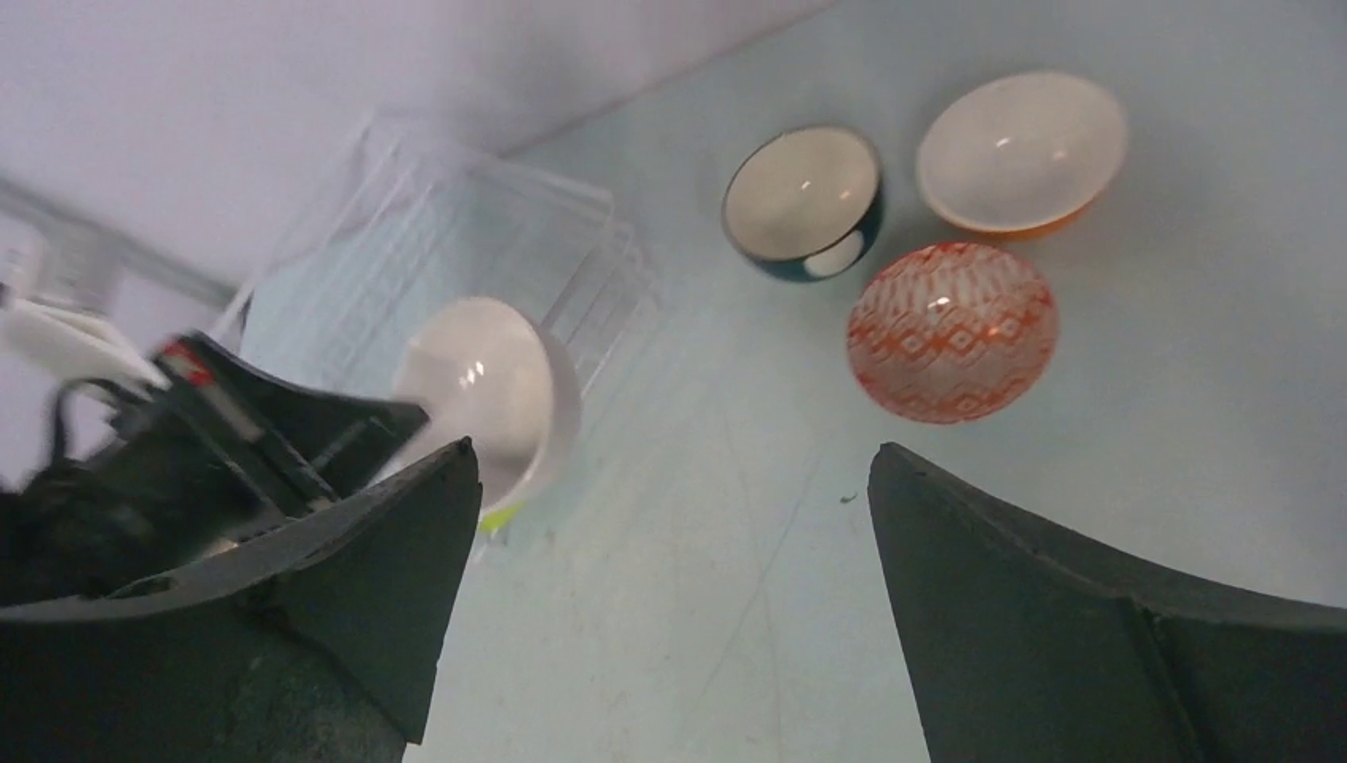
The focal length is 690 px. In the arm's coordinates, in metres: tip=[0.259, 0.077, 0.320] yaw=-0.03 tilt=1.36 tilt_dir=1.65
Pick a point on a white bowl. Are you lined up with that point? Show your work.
White bowl: at (1022, 150)
Going straight down, the gripper lands at: (923, 610)
Gap right in the picture ≈ 0.111 m
Gap up in the picture ≈ 0.282 m
Picture right, in the arm's axes = (cos(yaw), sin(yaw)) = (cos(-0.03), sin(-0.03)) = (1.000, -0.030)
Picture up, in the arm's axes = (-sin(yaw), cos(yaw)) = (0.030, 1.000)
Move = gap right × picture right + gap up × picture up = 0.111 × (1.000, -0.030) + 0.282 × (0.030, 1.000) = (0.119, 0.279) m
Goal = tip + move = (0.259, 0.077) + (0.119, 0.279) = (0.378, 0.356) m
Length of the move = √(0.119² + 0.279²) = 0.303 m
Lined up (within 0.02 m)? 0.303 ≥ 0.02, so no
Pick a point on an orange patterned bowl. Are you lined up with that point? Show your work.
Orange patterned bowl: at (952, 326)
Going straight down, the gripper lands at: (923, 610)
Gap right in the picture ≈ 0.046 m
Gap up in the picture ≈ 0.171 m
Picture right, in the arm's axes = (cos(yaw), sin(yaw)) = (cos(-0.03), sin(-0.03)) = (1.000, -0.030)
Picture up, in the arm's axes = (-sin(yaw), cos(yaw)) = (0.030, 1.000)
Move = gap right × picture right + gap up × picture up = 0.046 × (1.000, -0.030) + 0.171 × (0.030, 1.000) = (0.051, 0.170) m
Goal = tip + move = (0.259, 0.077) + (0.051, 0.170) = (0.310, 0.247) m
Length of the move = √(0.051² + 0.170²) = 0.177 m
Lined up (within 0.02 m)? 0.177 ≥ 0.02, so no
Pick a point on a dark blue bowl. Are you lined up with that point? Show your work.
Dark blue bowl: at (801, 210)
Going straight down, the gripper lands at: (923, 610)
Gap right in the picture ≈ -0.044 m
Gap up in the picture ≈ 0.295 m
Picture right, in the arm's axes = (cos(yaw), sin(yaw)) = (cos(-0.03), sin(-0.03)) = (1.000, -0.030)
Picture up, in the arm's axes = (-sin(yaw), cos(yaw)) = (0.030, 1.000)
Move = gap right × picture right + gap up × picture up = -0.044 × (1.000, -0.030) + 0.295 × (0.030, 1.000) = (-0.035, 0.296) m
Goal = tip + move = (0.259, 0.077) + (-0.035, 0.296) = (0.224, 0.373) m
Length of the move = √((-0.035)² + 0.296²) = 0.298 m
Lined up (within 0.02 m)? 0.298 ≥ 0.02, so no
